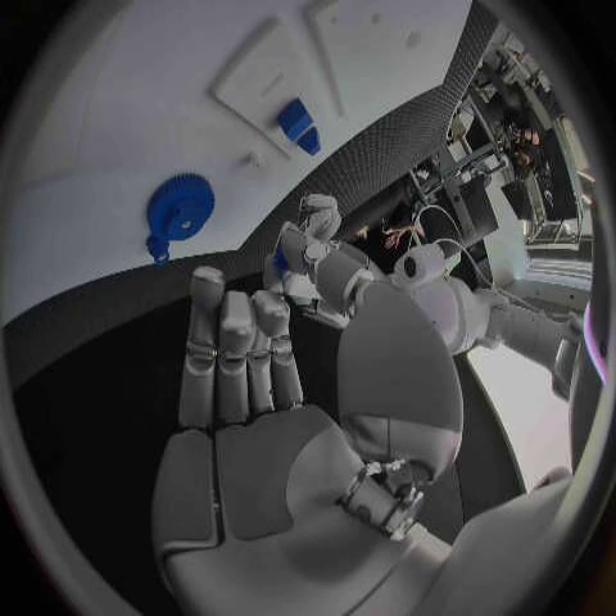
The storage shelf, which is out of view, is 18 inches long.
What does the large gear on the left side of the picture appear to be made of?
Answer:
It appears to be made of plastic.
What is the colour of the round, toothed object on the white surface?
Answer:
Blue.
I want to know how far pixel 362,175 is from the camera. Give it in centimetres.
Answer:
~32.0 cm
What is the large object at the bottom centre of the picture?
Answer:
It is a grey robotic hand with jointed fingers.
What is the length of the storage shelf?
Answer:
The storage shelf is 18 inches long.
Is it more than 79 cm from the camera to pixel 393,166?
Answer:
No
